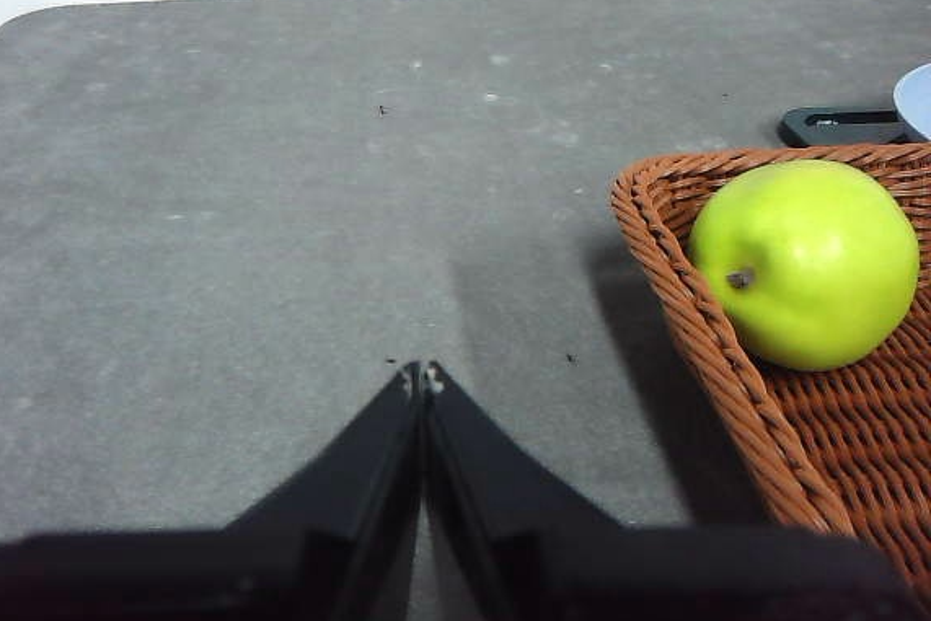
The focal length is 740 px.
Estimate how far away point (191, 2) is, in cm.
72.7
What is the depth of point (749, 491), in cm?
24.8
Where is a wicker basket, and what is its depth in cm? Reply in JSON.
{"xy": [835, 444], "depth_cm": 24.7}
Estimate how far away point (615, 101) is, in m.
0.512
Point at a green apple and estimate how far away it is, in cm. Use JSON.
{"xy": [806, 251], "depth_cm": 23.4}
